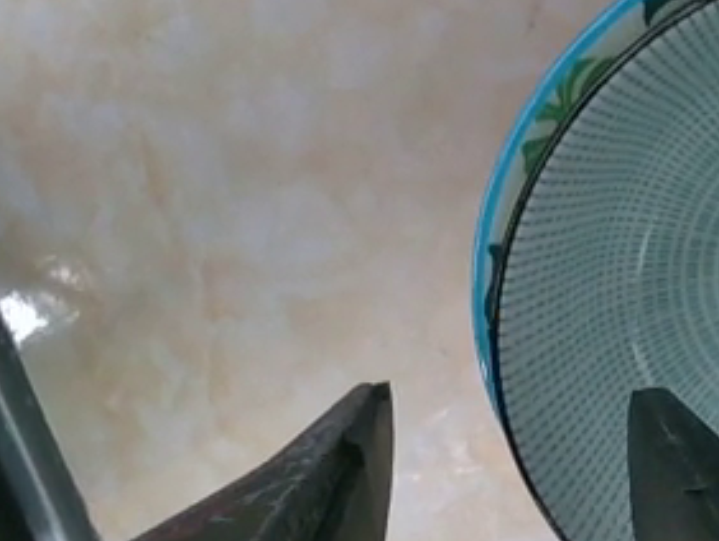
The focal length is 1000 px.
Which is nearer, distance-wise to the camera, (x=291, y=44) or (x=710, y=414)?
(x=710, y=414)

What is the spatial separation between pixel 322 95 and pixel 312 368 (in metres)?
0.075

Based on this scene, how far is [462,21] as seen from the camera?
26.0 cm

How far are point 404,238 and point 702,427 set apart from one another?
0.510ft

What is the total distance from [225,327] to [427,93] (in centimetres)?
8.8

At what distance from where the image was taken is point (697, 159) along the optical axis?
152 millimetres

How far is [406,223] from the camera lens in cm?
26.8

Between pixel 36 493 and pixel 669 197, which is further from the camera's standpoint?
pixel 36 493

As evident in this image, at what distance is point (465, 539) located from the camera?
263mm

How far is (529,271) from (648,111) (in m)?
0.029

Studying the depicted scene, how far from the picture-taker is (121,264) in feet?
1.005

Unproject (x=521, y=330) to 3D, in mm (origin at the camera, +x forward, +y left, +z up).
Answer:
(149, -24, -9)

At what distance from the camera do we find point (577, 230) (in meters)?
0.150

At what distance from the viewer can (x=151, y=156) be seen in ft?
0.988

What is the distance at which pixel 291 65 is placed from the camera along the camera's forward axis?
282 mm

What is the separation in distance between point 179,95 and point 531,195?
178 millimetres

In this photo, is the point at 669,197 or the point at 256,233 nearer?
the point at 669,197

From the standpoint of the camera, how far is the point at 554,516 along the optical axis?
153 mm

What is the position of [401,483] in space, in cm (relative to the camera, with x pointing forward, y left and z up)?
(27.1, -1.2, -5.7)

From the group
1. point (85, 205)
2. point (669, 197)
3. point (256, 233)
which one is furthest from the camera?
point (85, 205)

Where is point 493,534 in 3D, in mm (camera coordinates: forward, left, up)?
(260, -35, -69)

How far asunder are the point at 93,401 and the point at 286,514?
8.90 inches

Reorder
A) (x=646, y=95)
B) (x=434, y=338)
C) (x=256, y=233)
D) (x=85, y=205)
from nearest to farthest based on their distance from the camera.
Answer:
(x=646, y=95) → (x=434, y=338) → (x=256, y=233) → (x=85, y=205)
